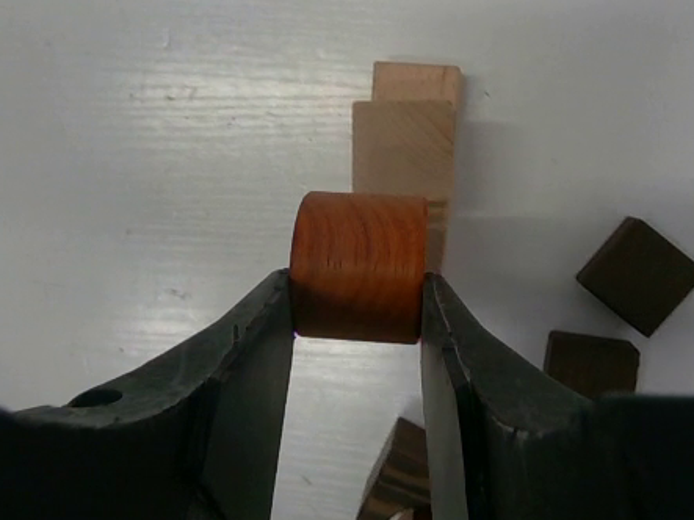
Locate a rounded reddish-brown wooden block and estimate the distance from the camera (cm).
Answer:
[359, 251], 14.1 cm

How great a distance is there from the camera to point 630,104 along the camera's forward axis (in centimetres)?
20.9

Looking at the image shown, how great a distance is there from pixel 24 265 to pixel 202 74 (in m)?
0.109

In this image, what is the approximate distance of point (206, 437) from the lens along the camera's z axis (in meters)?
0.079

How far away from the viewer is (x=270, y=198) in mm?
237

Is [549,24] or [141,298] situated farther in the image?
[141,298]

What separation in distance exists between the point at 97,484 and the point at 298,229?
0.096 m

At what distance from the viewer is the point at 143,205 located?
0.246 m

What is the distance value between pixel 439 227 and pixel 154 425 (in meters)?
0.136

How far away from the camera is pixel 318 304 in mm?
144

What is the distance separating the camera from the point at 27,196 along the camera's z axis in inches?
10.02

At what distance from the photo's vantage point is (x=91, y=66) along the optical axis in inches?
9.52

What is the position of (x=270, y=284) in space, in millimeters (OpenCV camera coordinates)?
(-17, 5, 138)

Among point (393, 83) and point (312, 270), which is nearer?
point (312, 270)

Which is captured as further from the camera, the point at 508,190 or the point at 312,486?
the point at 312,486

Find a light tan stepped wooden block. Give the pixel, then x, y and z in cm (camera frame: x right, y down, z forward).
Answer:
(404,148), at (1.7, -3.3, 18.1)

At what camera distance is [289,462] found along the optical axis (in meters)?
0.251

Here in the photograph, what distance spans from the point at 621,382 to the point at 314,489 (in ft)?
0.407

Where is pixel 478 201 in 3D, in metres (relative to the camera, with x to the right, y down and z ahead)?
(0.048, -0.022, 0.223)
